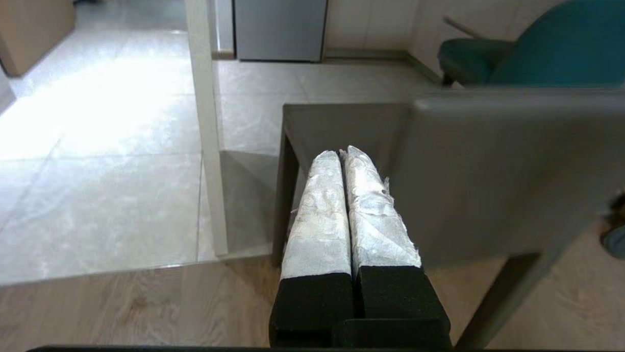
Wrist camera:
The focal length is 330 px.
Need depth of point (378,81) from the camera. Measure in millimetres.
2345 millimetres, roughly.
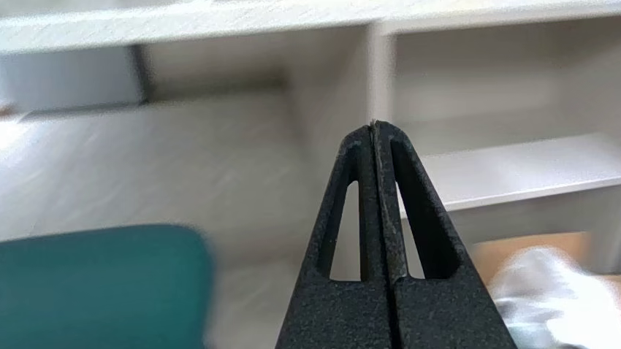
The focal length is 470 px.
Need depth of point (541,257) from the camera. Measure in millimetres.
841 millimetres, roughly.
